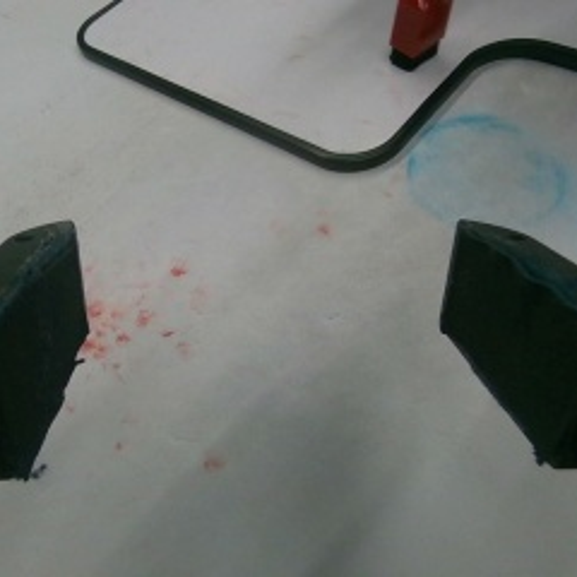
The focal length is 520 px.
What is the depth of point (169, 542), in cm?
11.7
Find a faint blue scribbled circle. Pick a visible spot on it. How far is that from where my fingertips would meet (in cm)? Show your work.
Where the fingertips would meet: at (261, 266), depth: about 10.8 cm
Faint blue scribbled circle: at (486, 169), depth: about 15.9 cm
Forward = object depth - fingertip depth = 15.9 - 10.8 = 5.1 cm
Right of the fingertips: about 7.1 cm
Down from the fingertips: about -3.2 cm
Total distance = sqrt(forward^2 + right^2 + down^2) = sqrt(5.1^2 + 7.1^2 + (-3.2)^2) = 9.3 cm
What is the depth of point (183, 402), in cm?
13.4
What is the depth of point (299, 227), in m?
0.16
